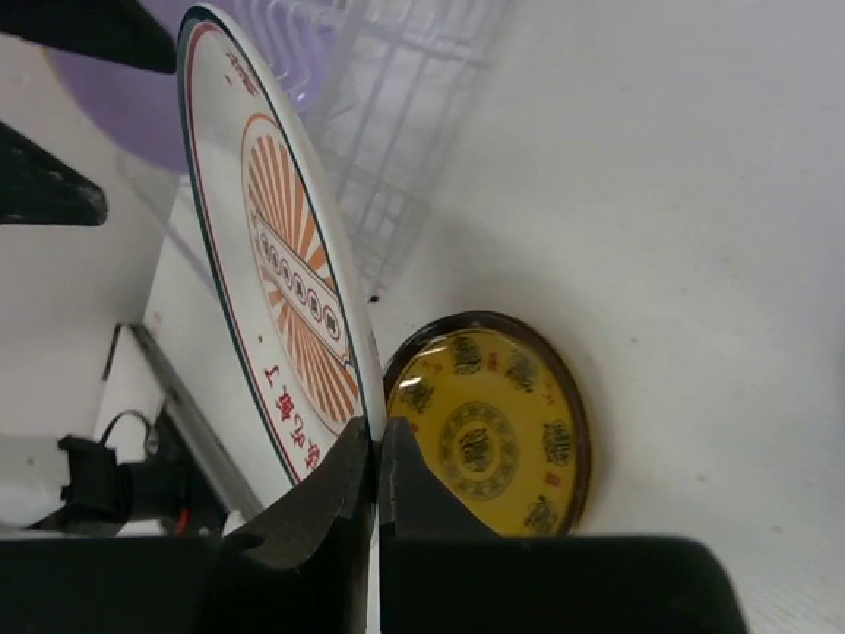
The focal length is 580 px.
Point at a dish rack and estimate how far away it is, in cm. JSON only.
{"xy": [377, 73], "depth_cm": 42.5}
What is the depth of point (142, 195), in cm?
75.6
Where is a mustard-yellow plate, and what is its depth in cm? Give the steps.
Location: (489, 395)
Opposite edges: (429, 326), (576, 521)
Size in the image = √((576 - 429)² + (521 - 326)²) = 244 px
Real size ≈ 13.2 cm
Depth = focal length · real size / size in the image = 580 · 13.2 / 244 = 31.4 cm
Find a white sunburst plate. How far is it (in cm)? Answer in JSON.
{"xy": [268, 211], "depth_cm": 19.4}
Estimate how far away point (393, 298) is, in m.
0.395
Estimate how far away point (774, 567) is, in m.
0.222
